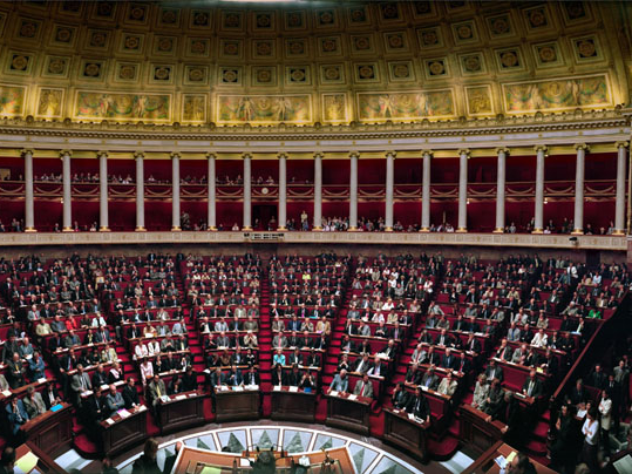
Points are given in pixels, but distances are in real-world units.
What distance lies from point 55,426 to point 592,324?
577 inches

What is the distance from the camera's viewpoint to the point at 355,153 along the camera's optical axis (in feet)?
98.0

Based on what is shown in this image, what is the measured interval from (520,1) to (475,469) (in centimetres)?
2190

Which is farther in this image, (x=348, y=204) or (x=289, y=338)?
(x=348, y=204)

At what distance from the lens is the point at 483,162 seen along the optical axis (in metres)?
31.8

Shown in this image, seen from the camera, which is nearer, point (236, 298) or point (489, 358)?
point (489, 358)

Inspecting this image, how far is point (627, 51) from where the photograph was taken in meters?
24.2

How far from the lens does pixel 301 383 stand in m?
16.1

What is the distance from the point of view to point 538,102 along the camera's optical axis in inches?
1097

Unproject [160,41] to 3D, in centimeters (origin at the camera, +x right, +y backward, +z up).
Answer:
(-811, -2748, 1015)

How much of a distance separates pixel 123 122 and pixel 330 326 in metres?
17.1

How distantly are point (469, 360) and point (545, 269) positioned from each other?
29.7ft

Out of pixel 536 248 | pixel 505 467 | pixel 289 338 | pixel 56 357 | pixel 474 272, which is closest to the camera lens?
pixel 505 467

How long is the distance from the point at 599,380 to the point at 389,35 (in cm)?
2002

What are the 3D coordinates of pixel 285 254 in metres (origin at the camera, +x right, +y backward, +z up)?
(-1.72, -29.83, -0.94)

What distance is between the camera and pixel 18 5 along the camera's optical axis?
23.5 meters

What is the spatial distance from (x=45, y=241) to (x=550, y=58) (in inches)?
1025

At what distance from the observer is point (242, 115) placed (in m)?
30.1

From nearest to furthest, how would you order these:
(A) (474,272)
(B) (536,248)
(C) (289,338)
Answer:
1. (C) (289,338)
2. (A) (474,272)
3. (B) (536,248)

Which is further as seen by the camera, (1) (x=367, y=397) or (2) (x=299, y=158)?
(2) (x=299, y=158)

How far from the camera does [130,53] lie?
2732 cm

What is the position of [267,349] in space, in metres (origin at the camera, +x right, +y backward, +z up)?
(-1.71, -18.97, -3.94)

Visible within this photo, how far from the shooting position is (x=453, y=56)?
2811cm
